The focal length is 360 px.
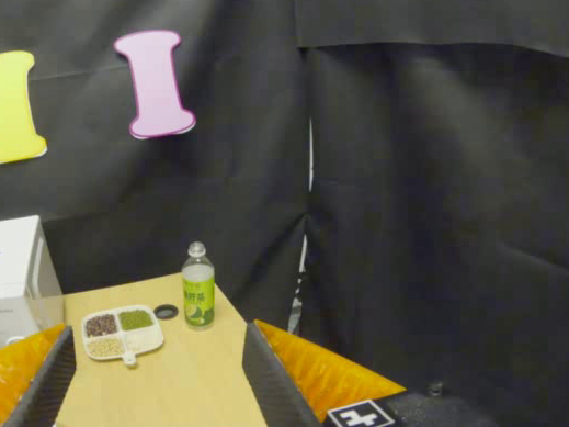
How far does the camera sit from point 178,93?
809 mm

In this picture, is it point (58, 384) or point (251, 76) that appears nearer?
point (58, 384)

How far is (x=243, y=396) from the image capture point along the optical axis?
0.51 metres

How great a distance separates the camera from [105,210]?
2.649 feet

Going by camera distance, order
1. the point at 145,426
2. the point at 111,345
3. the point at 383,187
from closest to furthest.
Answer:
1. the point at 145,426
2. the point at 111,345
3. the point at 383,187

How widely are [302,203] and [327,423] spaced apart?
1052 mm

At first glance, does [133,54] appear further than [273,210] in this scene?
No

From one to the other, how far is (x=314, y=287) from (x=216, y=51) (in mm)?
902

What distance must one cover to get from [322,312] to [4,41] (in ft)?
4.35

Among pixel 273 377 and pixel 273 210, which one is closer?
pixel 273 377

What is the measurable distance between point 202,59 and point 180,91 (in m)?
0.12

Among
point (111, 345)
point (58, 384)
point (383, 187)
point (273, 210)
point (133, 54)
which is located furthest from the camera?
point (273, 210)

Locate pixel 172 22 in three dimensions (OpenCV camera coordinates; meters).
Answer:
(-0.241, -0.551, 0.739)

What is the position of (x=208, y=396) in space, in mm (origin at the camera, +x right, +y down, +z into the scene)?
(-94, 344, 504)

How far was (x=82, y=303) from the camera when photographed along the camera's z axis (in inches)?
27.14

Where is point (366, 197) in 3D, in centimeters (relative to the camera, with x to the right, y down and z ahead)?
(22.5, -4.5, 93.1)

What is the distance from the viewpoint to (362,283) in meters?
1.01

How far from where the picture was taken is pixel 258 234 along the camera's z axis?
1082 mm

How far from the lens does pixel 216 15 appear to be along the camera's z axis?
785 millimetres

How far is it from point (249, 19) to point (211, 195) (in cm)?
58.0

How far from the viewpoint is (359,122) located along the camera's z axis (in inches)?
34.70

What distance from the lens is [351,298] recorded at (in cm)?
105.2

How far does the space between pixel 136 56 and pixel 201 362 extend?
790 mm
